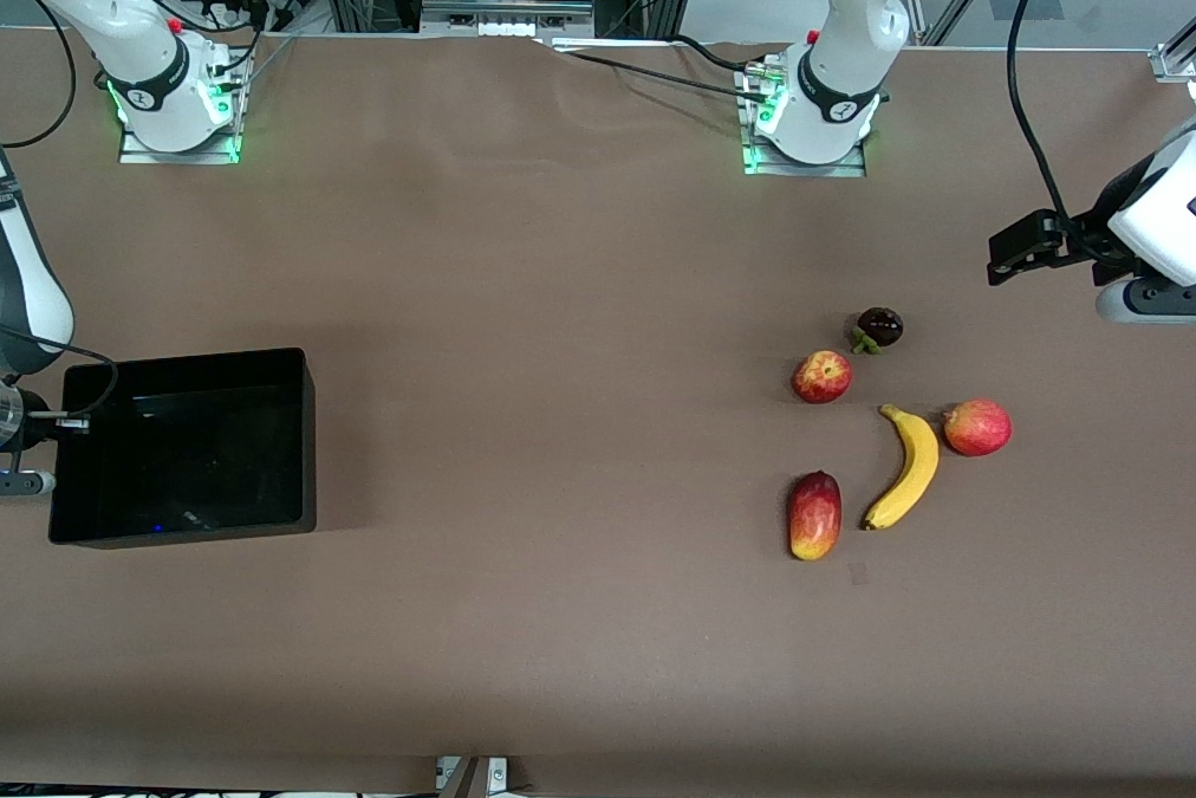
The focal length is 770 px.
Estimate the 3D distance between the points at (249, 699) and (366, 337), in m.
0.527
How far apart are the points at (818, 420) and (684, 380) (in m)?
0.198
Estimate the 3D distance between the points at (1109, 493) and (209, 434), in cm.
127.5
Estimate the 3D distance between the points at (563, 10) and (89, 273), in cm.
162.8
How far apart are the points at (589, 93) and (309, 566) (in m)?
0.880
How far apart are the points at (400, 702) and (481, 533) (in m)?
0.243
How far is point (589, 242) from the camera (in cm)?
121.0
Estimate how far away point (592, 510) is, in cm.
107.4
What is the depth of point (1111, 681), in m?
1.001
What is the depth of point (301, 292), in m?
1.183
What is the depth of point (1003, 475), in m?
1.090
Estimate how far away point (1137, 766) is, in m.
0.970
